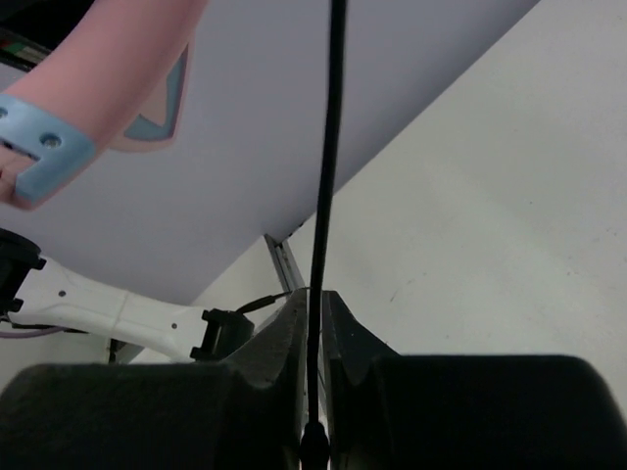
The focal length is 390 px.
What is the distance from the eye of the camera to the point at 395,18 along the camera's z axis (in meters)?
0.60

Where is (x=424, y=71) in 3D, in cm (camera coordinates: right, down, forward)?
(18.5, -28.9, 66.7)

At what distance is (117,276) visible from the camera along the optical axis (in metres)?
0.74

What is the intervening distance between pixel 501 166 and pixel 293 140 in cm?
33.9

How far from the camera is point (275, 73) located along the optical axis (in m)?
0.60

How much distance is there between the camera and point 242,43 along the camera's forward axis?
55.9 centimetres

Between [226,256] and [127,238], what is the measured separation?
186 mm

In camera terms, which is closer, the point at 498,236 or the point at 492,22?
the point at 498,236

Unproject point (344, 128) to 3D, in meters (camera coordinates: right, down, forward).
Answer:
(0.047, -0.195, 0.689)

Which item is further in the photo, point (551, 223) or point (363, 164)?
point (363, 164)

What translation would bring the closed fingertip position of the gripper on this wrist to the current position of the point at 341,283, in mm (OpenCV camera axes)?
(37, 47, 442)

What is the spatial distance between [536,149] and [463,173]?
9.4 cm

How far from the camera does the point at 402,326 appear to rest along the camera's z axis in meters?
0.49

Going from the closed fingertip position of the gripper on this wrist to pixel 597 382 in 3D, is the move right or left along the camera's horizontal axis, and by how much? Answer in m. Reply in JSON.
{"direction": "right", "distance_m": 0.026}

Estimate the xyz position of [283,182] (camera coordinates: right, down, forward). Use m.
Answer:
(-0.064, -0.102, 0.718)

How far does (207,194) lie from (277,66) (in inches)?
9.86

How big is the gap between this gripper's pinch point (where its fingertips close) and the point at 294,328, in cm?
4.4

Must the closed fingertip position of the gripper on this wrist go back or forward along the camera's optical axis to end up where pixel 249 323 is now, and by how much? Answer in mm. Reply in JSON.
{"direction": "forward", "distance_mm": 345}

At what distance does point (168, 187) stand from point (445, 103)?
1.595ft

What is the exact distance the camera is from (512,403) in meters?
0.03

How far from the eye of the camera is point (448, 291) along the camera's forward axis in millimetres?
470

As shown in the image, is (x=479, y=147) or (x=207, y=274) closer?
(x=479, y=147)

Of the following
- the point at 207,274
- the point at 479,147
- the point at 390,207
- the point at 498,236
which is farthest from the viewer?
the point at 207,274

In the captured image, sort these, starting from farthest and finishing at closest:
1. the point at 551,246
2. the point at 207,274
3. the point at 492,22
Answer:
the point at 207,274
the point at 492,22
the point at 551,246

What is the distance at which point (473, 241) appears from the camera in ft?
1.57

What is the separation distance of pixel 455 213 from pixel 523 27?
343 mm

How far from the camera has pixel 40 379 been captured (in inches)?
1.32
